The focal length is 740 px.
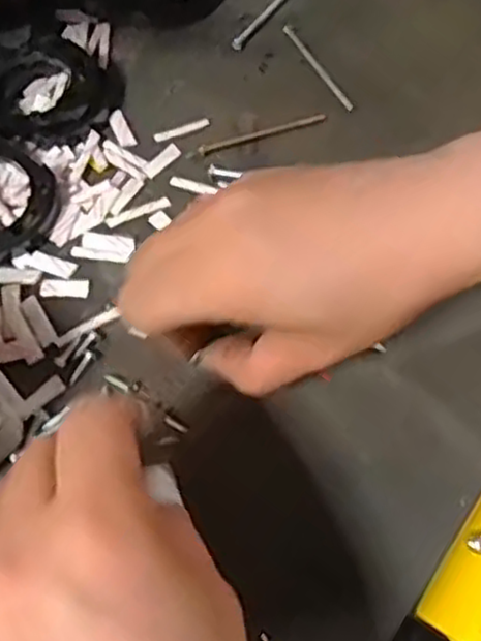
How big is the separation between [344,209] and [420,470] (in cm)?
11.3

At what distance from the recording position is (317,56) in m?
0.365

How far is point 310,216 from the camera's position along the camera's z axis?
0.224m

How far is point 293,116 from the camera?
0.352 metres

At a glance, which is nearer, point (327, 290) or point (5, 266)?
point (327, 290)

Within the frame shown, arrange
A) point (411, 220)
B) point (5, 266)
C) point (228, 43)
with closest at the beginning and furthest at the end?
point (411, 220)
point (5, 266)
point (228, 43)

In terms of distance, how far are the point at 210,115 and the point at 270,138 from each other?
33 millimetres

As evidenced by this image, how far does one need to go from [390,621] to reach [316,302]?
0.120 m

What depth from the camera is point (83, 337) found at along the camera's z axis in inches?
12.25

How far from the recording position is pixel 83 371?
30.6 cm

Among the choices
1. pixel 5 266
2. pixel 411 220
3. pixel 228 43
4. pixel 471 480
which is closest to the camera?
pixel 411 220

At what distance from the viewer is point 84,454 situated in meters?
0.203

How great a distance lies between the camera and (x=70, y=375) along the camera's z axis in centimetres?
30.6

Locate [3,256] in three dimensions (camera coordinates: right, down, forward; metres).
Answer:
(-0.101, -0.028, 0.329)

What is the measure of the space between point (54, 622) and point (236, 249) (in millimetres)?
109

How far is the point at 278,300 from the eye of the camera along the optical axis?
229 millimetres

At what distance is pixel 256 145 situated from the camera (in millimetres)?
345

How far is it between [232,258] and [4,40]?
0.244m

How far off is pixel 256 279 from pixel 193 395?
0.091m

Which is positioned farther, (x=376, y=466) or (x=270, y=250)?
(x=376, y=466)

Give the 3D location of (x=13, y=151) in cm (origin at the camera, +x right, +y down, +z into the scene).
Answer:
(-10.0, -7.6, 33.6)

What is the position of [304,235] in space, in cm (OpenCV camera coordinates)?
(2.0, -2.6, 22.3)

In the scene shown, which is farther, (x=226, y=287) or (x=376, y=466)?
(x=376, y=466)
